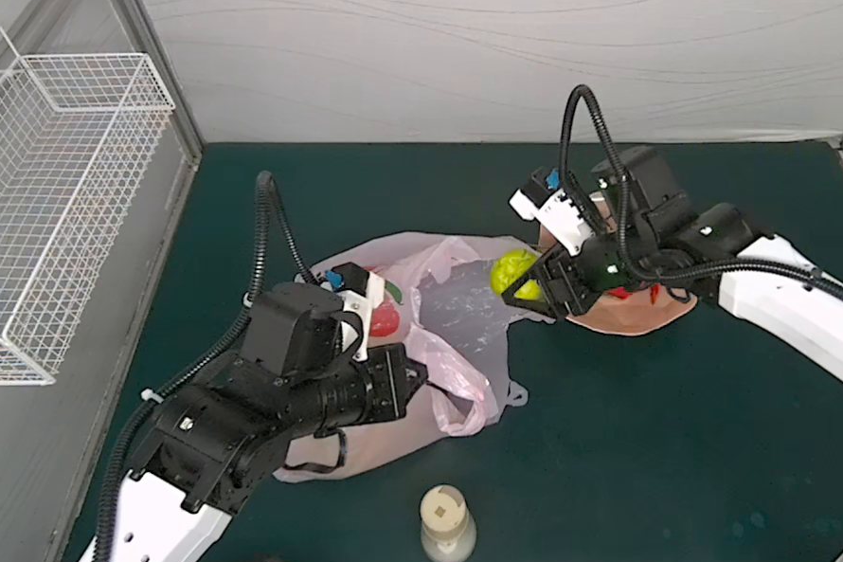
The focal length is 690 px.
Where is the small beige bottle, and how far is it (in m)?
(448, 537), 0.746 m
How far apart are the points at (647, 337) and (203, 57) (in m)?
0.823
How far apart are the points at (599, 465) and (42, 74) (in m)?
0.809
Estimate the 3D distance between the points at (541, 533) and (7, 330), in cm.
59.6
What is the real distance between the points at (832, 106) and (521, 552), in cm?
91.2
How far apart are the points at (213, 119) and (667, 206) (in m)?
0.903
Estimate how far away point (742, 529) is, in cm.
83.3
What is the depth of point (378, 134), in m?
1.245
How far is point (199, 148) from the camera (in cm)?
125.7
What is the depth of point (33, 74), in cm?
79.1
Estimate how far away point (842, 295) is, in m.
0.521
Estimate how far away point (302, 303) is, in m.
0.532
